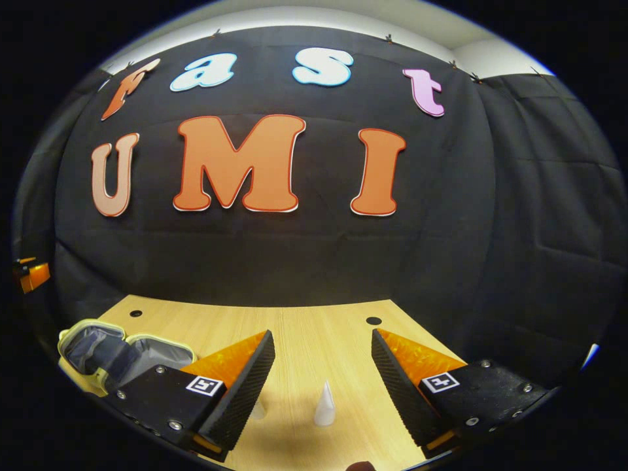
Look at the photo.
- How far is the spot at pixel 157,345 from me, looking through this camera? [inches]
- 13.2in
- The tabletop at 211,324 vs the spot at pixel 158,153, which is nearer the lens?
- the spot at pixel 158,153
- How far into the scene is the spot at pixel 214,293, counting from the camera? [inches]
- 25.1in
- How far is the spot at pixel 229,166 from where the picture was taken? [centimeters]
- 51.4cm
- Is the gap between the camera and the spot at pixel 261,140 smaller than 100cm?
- yes
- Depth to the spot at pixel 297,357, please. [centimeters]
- 45.1cm
